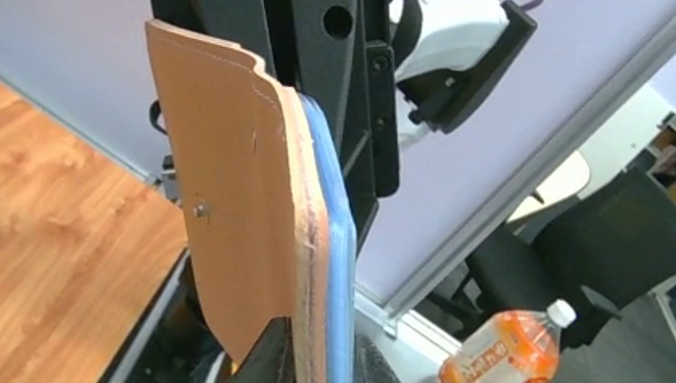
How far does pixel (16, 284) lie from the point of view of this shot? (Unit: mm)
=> 627
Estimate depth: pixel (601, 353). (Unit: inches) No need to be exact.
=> 147
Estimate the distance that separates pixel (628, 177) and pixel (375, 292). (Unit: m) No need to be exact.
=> 2.05
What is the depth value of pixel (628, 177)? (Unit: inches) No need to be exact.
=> 107
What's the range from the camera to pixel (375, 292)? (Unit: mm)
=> 996
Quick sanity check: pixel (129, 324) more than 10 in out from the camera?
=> Yes
